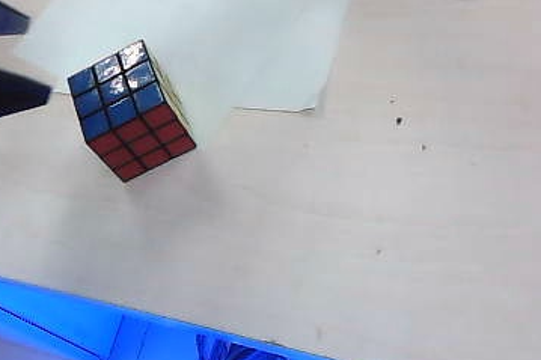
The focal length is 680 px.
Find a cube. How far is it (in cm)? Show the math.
Location: (131, 118)
Edge pixels: (101, 59), (155, 166)
Size in the image = √((155 − 101)² + (166 − 59)²) = 120 px
True size ≈ 7.9 cm
Distance from the camera = focal length × true size ÷ size in the image = 680 × 7.9 ÷ 120 = 44.8 cm
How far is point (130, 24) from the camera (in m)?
0.534
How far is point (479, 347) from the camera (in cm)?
34.9
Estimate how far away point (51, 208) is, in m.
0.483
